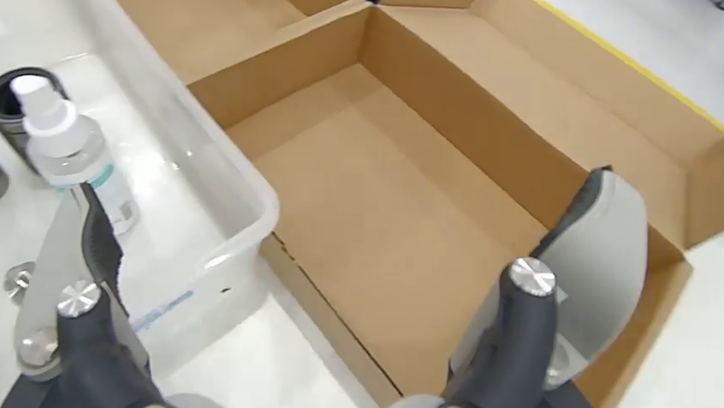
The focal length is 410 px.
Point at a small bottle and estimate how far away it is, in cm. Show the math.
Location: (68, 149)
Opposite edges: (47, 181), (97, 124)
Size in pixels = √((97 − 47)² + (181 − 124)²) = 76 px
Actual size ≈ 3.8 cm
Depth = focal length × actual size ÷ size in pixels = 410 × 3.8 ÷ 76 = 20.5 cm
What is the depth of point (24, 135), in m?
0.274
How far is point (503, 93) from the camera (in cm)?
34.8
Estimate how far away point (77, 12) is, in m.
0.360
